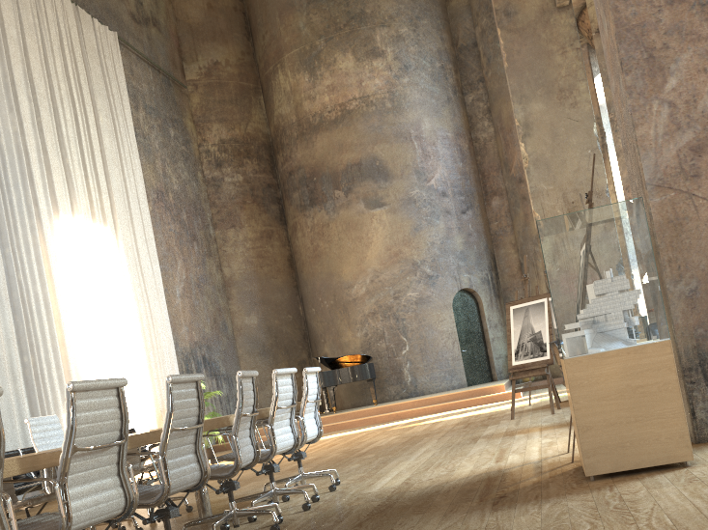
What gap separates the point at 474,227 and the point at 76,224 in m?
9.93

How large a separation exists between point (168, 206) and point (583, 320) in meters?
16.2

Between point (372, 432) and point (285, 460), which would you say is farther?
point (372, 432)

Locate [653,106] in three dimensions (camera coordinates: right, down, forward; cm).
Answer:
(198, -103, 586)

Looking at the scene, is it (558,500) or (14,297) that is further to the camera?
(14,297)

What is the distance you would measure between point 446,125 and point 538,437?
13.8 metres

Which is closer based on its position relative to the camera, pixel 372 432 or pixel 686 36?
pixel 686 36

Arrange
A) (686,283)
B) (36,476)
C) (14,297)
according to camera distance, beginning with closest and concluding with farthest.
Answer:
(686,283) < (36,476) < (14,297)

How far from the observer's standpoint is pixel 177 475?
424 centimetres

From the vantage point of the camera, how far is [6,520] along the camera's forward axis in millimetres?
2819

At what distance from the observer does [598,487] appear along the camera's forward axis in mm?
4584

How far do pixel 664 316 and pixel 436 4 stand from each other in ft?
104

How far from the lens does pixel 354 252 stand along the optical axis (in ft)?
65.9

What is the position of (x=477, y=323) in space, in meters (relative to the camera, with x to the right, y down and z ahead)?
(2.94, 1.41, 20.29)

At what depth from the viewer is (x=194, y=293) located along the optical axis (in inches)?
743

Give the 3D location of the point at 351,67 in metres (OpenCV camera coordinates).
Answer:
(-0.08, -4.54, 20.50)

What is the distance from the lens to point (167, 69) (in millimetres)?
20540

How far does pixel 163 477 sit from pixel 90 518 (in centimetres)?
66

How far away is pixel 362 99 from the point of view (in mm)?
20371

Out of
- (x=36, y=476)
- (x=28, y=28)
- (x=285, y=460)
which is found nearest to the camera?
(x=36, y=476)

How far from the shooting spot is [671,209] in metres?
5.77

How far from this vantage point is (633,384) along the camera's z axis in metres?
4.82

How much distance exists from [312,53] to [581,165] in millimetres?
9786
